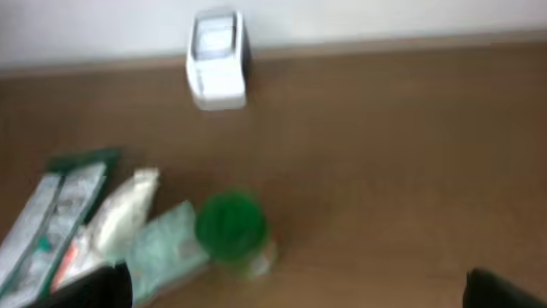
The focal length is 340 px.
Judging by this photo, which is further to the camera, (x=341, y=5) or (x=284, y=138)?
(x=341, y=5)

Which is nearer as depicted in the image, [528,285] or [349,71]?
[528,285]

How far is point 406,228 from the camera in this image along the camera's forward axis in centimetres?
36.3

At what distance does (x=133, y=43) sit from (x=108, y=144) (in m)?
0.242

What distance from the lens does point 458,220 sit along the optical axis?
356mm

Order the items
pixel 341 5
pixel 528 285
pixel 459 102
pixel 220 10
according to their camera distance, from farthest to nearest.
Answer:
pixel 220 10
pixel 341 5
pixel 459 102
pixel 528 285

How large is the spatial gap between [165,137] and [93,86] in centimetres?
25.5

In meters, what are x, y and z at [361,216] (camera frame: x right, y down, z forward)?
(0.101, 0.073, 0.384)

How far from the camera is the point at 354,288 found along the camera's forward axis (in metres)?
0.335

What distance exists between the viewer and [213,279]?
374mm

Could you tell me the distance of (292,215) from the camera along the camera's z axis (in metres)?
0.404

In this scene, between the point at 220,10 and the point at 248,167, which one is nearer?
the point at 248,167

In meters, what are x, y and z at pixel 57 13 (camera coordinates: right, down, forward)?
(-0.411, -0.269, 0.663)

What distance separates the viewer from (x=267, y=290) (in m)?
0.353

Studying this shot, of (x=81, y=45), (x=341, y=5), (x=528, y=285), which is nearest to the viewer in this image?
(x=528, y=285)

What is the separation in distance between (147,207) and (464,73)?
0.485 metres

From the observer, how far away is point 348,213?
39.0cm

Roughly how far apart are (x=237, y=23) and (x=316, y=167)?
27.5 centimetres

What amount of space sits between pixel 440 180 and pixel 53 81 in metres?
0.763

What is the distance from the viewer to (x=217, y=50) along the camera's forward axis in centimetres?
53.8

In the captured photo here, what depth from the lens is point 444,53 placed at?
0.532 m

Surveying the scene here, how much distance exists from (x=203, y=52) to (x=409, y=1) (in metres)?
0.334

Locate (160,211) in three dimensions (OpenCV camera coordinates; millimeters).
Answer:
(-148, 76, 449)
